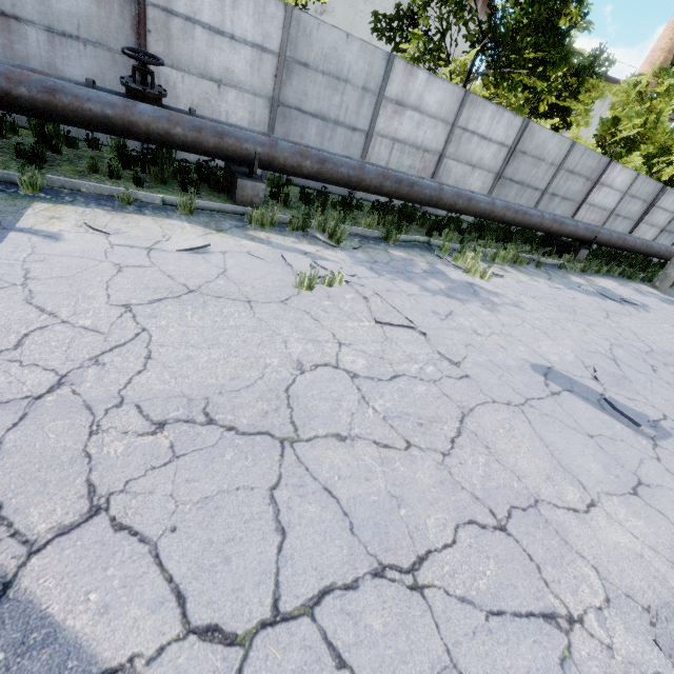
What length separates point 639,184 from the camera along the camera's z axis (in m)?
16.4

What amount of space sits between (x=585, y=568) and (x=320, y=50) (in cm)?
1072

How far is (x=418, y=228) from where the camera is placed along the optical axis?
9.93 metres

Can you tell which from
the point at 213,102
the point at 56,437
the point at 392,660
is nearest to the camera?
the point at 392,660

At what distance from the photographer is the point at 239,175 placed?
264 inches

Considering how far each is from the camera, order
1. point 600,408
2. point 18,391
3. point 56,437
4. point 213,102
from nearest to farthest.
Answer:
point 56,437 → point 18,391 → point 600,408 → point 213,102

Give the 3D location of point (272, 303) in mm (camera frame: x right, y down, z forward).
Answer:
(-753, -386, 3918)

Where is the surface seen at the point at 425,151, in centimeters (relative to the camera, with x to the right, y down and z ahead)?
(290, -605, 1098)

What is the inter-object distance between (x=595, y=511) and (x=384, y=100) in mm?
10676

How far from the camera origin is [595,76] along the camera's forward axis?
47.9 ft

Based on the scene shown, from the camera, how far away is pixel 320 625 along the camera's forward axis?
158cm

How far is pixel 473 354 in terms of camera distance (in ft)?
14.0

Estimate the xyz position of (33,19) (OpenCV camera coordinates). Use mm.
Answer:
(-5688, -5944, 6309)

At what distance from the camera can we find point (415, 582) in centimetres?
184

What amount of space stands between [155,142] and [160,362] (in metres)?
4.99

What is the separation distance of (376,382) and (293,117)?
8.60 meters

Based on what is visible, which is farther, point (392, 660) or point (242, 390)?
point (242, 390)

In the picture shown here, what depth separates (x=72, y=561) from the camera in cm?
152

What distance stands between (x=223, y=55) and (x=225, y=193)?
3295 mm

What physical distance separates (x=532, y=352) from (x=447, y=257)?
3.57 m

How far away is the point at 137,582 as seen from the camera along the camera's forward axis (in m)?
1.52

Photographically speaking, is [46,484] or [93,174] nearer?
[46,484]

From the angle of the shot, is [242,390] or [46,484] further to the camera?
[242,390]
